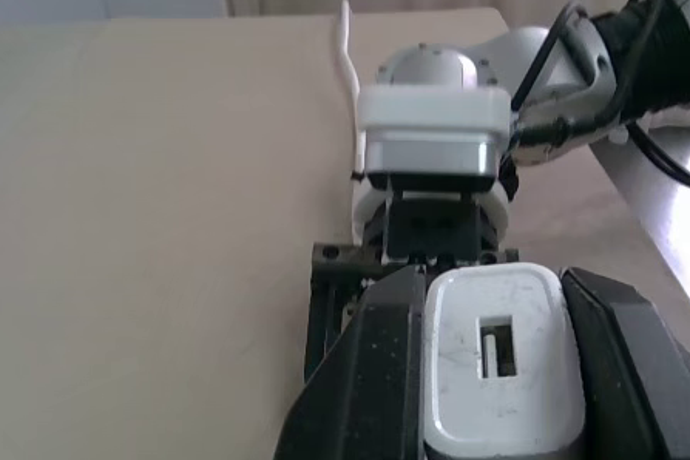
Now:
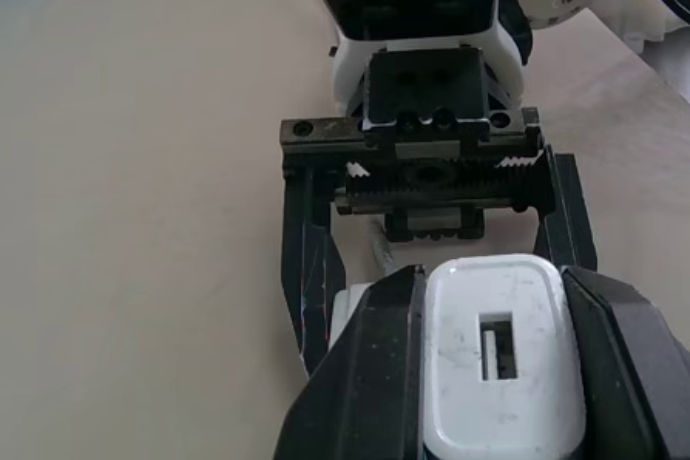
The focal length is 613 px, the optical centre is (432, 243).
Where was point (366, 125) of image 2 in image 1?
[384, 260]
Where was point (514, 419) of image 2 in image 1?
moved
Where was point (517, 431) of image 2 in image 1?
moved
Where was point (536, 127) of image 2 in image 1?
hidden
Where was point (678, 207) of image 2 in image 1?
hidden
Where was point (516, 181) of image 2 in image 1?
hidden
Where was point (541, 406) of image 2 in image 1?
moved
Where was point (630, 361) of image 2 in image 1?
on the gripper
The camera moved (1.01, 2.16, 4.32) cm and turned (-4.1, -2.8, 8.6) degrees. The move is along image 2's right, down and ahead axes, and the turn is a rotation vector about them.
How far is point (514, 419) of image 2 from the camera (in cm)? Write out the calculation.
Same point in image 1: it moved, so can't triangulate
Depth by eye: about 7.6 cm
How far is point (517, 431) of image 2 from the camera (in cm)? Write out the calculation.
Same point in image 1: it moved, so can't triangulate
Depth by eye: about 7.5 cm
